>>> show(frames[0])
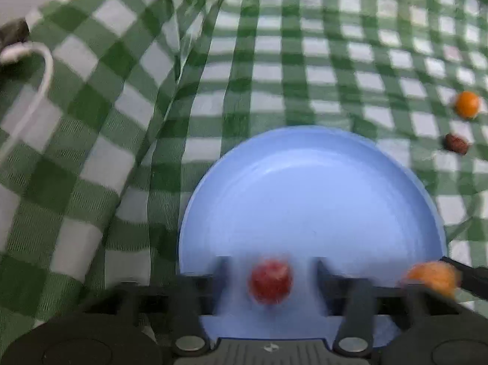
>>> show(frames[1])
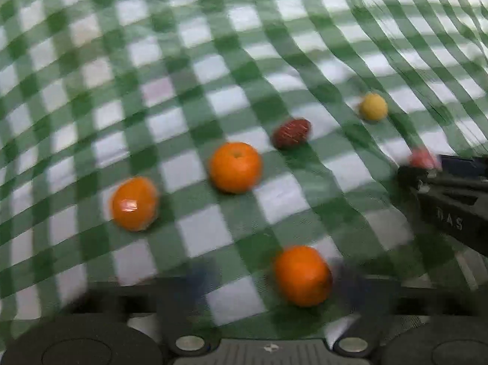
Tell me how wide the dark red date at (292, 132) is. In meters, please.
0.022 m
